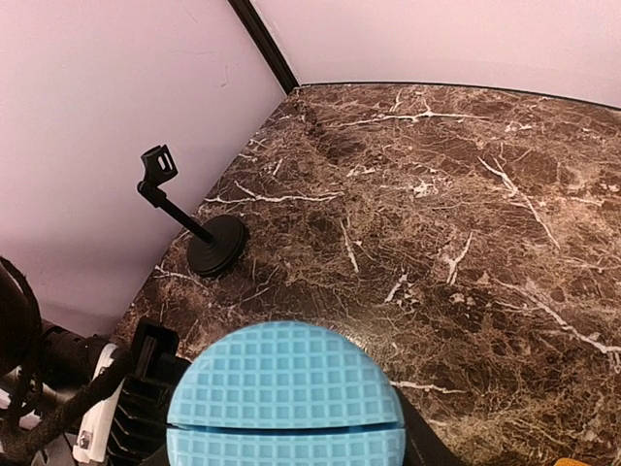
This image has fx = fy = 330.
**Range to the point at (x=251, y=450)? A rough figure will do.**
roughly 61 millimetres

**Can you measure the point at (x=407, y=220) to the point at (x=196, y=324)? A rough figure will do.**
roughly 325 millimetres

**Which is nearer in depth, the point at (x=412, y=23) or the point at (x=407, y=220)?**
the point at (x=407, y=220)

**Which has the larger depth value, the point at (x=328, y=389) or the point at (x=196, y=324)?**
the point at (x=196, y=324)

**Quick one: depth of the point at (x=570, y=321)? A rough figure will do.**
roughly 245 millimetres

